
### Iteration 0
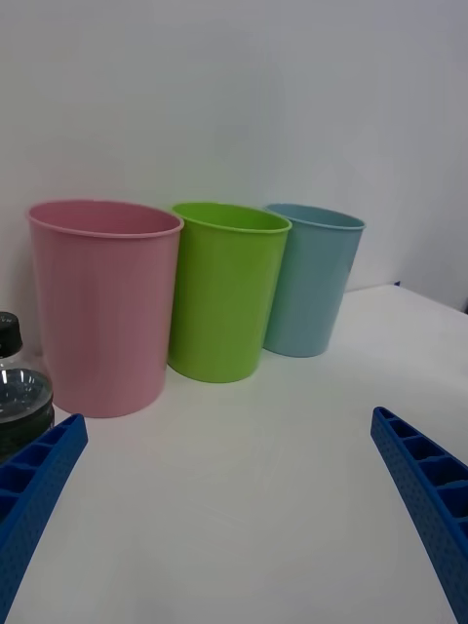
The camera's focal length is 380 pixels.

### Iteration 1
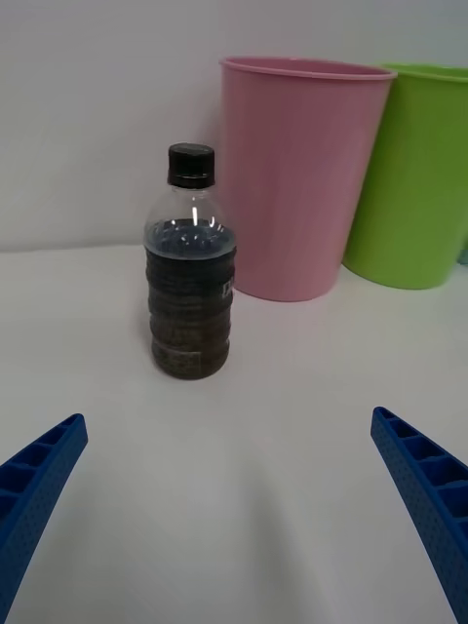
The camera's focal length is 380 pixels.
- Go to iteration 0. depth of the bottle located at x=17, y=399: 10.7 inches
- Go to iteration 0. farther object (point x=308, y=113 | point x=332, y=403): Point x=308, y=113

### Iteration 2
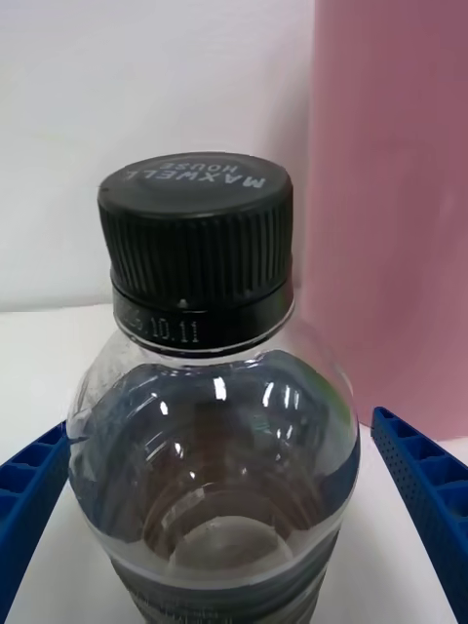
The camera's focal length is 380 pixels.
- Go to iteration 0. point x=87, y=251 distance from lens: 14.0 inches

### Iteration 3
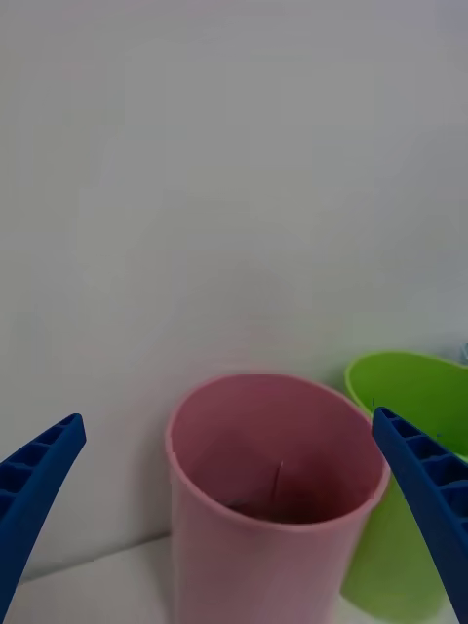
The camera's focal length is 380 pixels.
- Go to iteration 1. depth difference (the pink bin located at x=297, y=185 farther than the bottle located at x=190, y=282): 3.3 inches
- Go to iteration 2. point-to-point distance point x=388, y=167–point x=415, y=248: 1.4 inches
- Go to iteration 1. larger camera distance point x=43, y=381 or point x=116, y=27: Point x=116, y=27
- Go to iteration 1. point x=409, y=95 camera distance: 14.2 inches
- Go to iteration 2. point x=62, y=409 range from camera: 9.7 inches
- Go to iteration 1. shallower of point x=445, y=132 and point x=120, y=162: Point x=445, y=132
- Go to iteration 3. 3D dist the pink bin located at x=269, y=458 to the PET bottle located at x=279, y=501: 2.4 inches
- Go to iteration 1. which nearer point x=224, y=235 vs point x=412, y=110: Point x=224, y=235
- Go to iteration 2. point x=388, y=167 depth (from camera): 5.9 inches
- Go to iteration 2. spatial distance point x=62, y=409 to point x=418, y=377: 8.4 inches
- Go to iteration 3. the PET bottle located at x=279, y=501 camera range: 16.5 inches
